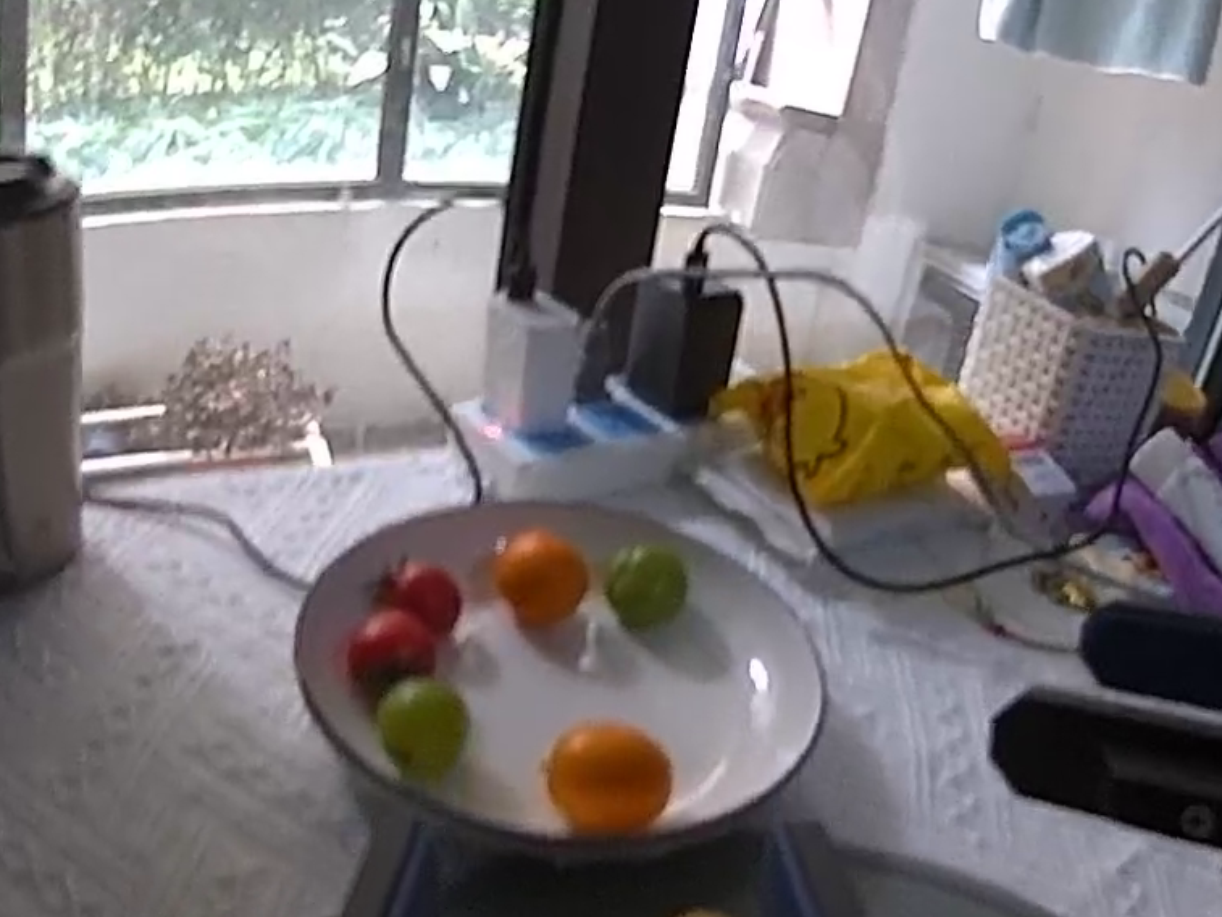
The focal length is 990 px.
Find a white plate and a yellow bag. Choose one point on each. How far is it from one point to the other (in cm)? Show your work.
White plate: at (720, 686), depth ~ 35.7 cm
Yellow bag: at (862, 431), depth ~ 43.6 cm
Gap in the image plane ~ 13.3 cm
Depth gap = 43.6 - 35.7 = 7.9 cm
Straight-line distance = sqrt(gap in the image plane**2 + depth gap**2) = sqrt(13.3**2 + 7.9**2) = 15.5 cm
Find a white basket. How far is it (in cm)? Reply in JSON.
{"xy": [1061, 380], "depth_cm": 48.4}
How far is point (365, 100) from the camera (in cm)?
170.0
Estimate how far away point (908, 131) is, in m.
2.06
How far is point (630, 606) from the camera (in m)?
0.37
